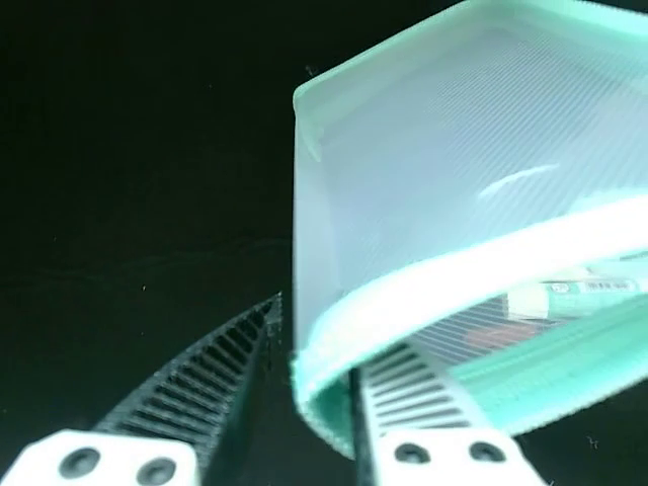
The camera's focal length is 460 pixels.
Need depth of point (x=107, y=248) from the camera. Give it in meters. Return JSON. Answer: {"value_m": 0.260}
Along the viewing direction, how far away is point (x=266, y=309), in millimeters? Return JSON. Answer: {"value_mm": 131}
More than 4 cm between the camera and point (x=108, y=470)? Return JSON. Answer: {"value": true}
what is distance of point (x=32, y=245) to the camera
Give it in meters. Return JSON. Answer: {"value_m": 0.264}
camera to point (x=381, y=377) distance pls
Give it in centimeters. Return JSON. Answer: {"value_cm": 9.6}
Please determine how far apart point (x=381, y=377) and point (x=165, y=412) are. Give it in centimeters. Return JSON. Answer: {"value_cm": 4.3}
